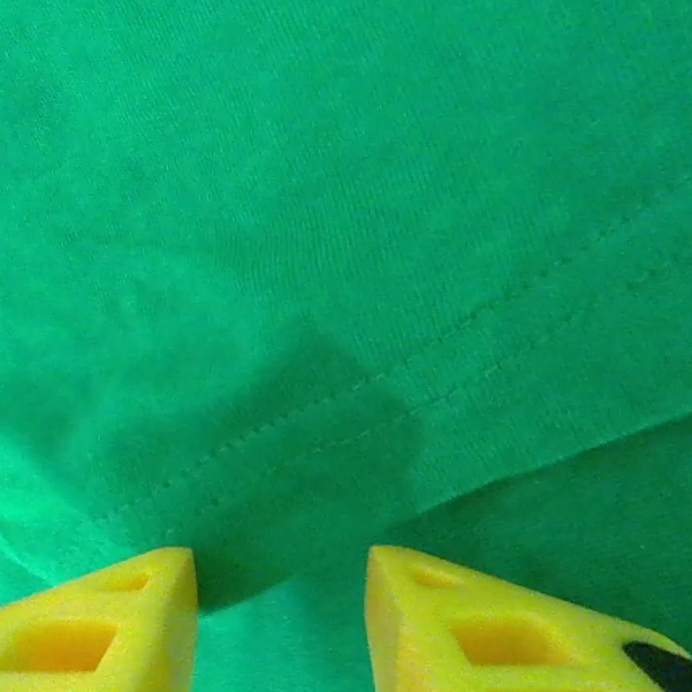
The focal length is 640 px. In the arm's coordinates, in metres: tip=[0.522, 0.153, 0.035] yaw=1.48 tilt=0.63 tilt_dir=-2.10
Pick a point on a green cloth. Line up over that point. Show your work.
Green cloth: pixel (338, 249)
Where the gripper would land: (317, 545)
Gap right in the image ≈ 0.003 m
Gap up in the image ≈ 0.047 m
Image right, in the arm's axes = (cos(yaw), sin(yaw)) = (cos(1.48), sin(1.48)) = (0.091, 0.996)
Image up, in the arm's axes = (-sin(yaw), cos(yaw)) = (-0.996, 0.091)
Move = gap right · image right + gap up · image up = 0.003 · (0.091, 0.996) + 0.047 · (-0.996, 0.091) = (-0.047, 0.007) m
Goal = tip + move = (0.522, 0.153) + (-0.047, 0.007) = (0.475, 0.160) m
Length of the move = √((-0.047)² + 0.007²) = 0.048 m
Lined up before the move (within 0.02 m)? 0.048 ≥ 0.02, so no
